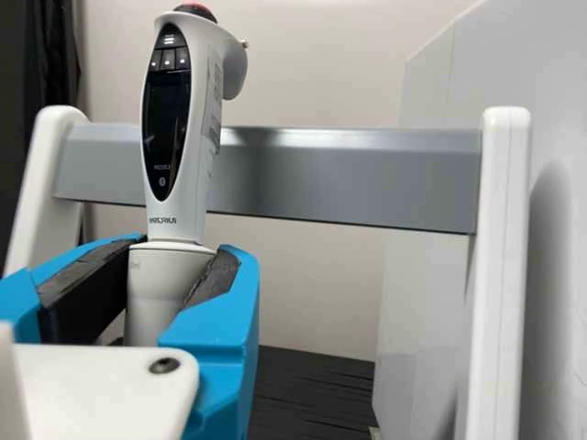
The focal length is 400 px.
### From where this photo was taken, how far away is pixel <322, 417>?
Estimated at 564 mm.

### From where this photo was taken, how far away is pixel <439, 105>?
Estimated at 351 mm.

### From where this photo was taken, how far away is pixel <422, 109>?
Estimated at 396 mm.

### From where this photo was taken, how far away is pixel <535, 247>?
Estimated at 211 mm.

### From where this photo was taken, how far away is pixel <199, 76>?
Estimated at 126 mm.

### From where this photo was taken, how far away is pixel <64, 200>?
Estimated at 264 mm.

